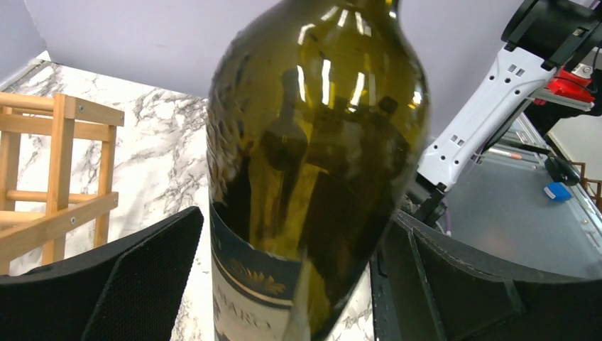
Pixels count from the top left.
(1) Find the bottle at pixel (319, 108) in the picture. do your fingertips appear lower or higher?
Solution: Lower.
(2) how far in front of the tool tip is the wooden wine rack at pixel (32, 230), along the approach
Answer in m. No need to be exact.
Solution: 0.03 m.
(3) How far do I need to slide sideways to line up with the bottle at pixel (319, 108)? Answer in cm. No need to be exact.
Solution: 1 cm to the right.
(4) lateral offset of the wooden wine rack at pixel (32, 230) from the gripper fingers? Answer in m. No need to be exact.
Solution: 0.20 m to the left.
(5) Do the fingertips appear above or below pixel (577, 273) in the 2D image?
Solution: Above.
